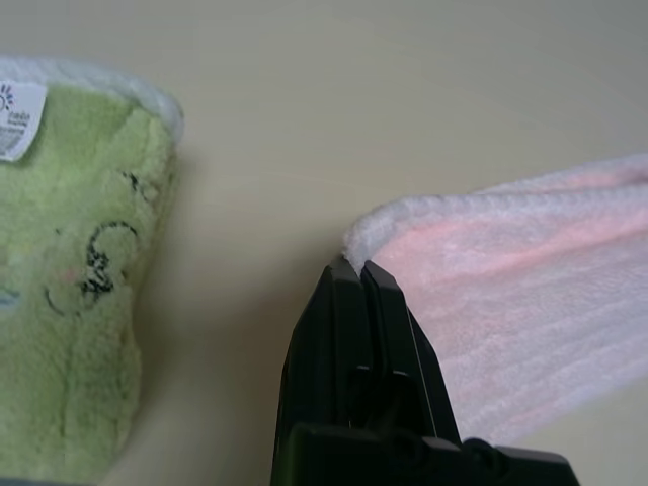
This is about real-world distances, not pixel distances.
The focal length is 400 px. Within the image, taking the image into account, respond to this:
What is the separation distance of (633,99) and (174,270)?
269mm

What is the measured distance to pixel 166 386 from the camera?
155 millimetres

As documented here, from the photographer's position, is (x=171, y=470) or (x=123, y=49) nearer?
(x=171, y=470)

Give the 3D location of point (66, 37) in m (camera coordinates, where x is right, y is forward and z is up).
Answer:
(-0.135, 0.207, 0.109)

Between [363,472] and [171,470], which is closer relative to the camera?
[363,472]

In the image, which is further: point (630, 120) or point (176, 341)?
point (630, 120)

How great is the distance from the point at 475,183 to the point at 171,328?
160 mm

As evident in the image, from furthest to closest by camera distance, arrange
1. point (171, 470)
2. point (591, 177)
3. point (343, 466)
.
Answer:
1. point (591, 177)
2. point (171, 470)
3. point (343, 466)

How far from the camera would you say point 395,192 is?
199mm

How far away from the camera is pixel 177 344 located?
0.527 feet

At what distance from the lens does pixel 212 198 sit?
0.186 m

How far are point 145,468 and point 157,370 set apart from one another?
1.35 inches

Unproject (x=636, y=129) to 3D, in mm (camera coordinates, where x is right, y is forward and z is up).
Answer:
(177, 224, 66)

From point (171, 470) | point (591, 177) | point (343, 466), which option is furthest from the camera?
point (591, 177)

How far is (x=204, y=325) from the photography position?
0.165 metres

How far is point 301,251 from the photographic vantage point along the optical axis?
0.181m

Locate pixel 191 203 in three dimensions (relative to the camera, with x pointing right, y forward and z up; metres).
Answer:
(-0.061, 0.184, 0.020)

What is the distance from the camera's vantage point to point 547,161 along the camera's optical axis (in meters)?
0.213

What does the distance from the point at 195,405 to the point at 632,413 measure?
187 mm

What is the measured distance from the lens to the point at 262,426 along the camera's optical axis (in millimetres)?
153

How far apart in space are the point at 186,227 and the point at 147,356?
0.188ft

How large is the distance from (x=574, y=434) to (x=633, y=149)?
0.517 feet

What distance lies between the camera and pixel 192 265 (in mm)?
173
